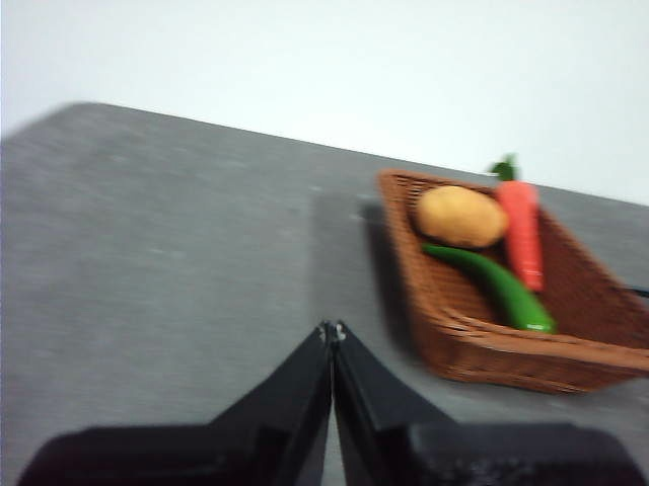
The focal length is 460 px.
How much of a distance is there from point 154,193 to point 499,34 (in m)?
0.555

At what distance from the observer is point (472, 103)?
74.8 centimetres

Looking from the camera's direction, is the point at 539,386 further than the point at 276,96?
No

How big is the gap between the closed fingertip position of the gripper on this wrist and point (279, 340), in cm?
20.2

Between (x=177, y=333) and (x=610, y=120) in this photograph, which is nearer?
(x=177, y=333)

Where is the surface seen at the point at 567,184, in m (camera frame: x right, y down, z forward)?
(0.430, -0.108, 0.847)

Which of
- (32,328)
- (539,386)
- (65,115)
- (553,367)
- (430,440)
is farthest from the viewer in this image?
(65,115)

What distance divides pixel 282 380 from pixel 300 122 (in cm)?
69.0

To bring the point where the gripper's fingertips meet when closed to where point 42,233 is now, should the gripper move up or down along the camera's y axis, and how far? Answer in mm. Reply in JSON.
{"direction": "up", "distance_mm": 35}

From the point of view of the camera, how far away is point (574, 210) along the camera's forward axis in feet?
2.478

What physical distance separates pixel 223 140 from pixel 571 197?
0.598 meters

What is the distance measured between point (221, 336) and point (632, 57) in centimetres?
77.0

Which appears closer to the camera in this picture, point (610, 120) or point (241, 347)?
point (241, 347)

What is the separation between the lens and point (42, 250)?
0.357 m

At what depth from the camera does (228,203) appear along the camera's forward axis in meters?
0.499

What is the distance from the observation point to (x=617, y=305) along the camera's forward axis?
371 mm

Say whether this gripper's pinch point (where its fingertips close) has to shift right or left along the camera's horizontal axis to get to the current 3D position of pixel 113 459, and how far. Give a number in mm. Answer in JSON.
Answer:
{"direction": "left", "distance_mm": 25}

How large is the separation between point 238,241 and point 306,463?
13.89 inches

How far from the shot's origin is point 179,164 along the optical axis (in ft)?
1.855

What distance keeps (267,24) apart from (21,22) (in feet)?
1.126

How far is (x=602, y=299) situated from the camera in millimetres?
384

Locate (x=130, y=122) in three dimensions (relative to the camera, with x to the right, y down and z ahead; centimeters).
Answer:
(-28.9, -17.5, 66.4)

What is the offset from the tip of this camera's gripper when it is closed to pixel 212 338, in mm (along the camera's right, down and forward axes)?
(-82, 38, 182)

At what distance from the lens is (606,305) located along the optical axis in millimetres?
377

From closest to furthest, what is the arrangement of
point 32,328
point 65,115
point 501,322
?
1. point 32,328
2. point 501,322
3. point 65,115

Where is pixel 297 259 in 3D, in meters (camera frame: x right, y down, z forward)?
(-0.032, 0.015, 0.428)

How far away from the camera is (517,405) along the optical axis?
0.324 meters
